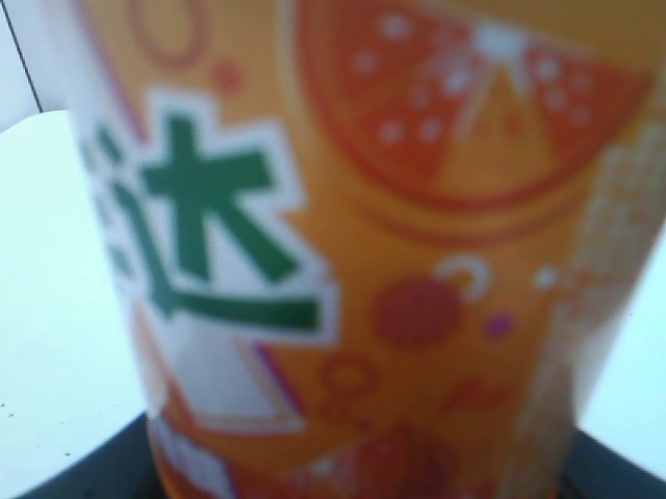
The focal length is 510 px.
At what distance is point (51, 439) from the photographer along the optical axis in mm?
213

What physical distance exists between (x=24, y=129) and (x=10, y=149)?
0.207ft

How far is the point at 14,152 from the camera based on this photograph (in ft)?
1.701

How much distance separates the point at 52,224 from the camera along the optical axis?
0.381m

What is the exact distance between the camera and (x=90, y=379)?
0.242m

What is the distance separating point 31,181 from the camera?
0.454m

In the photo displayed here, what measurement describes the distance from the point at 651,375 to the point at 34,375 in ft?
0.915

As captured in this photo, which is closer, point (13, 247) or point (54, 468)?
point (54, 468)

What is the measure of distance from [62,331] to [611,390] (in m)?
0.266

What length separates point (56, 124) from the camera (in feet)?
1.934

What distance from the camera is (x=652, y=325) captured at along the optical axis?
244mm

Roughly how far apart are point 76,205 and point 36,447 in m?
0.238

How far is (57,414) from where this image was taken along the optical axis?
22.5 centimetres

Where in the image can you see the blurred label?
(364,260)

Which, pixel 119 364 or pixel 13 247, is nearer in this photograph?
pixel 119 364

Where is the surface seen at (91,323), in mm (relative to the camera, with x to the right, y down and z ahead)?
(-130, 49, 277)

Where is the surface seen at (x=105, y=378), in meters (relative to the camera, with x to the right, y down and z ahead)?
(-0.106, 0.069, 0.242)

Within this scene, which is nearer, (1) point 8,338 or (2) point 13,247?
(1) point 8,338
